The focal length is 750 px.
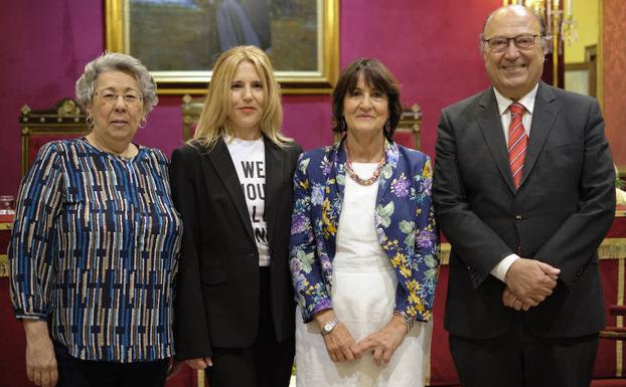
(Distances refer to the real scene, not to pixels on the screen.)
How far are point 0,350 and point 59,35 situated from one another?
328 centimetres

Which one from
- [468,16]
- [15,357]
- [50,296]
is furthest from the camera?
[468,16]

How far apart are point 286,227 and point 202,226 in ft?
0.86

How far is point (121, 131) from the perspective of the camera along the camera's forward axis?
2258 mm

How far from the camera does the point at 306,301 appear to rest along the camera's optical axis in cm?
228

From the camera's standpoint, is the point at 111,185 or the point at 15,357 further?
the point at 15,357

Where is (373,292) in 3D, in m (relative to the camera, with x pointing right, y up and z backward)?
(0.18, -0.30, -2.29)

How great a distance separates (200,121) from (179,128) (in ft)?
12.0

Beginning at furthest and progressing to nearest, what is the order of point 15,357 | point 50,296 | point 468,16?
point 468,16, point 15,357, point 50,296

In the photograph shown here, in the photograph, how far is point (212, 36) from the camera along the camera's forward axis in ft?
19.8

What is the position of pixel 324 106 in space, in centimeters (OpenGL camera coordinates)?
(10, 72, -623)

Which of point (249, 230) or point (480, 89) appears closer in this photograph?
point (249, 230)

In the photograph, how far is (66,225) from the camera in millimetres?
2102

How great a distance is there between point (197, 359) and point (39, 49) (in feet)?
14.4

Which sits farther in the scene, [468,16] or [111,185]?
[468,16]

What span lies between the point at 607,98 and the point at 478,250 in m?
5.32

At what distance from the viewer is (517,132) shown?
7.59 feet

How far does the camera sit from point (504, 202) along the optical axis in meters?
2.24

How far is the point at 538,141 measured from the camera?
7.41ft

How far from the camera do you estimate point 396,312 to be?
2295 millimetres

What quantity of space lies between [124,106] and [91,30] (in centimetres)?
402

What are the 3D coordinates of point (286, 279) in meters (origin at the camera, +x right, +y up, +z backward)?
(-0.08, -0.27, -2.39)

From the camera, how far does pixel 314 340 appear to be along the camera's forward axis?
234 cm
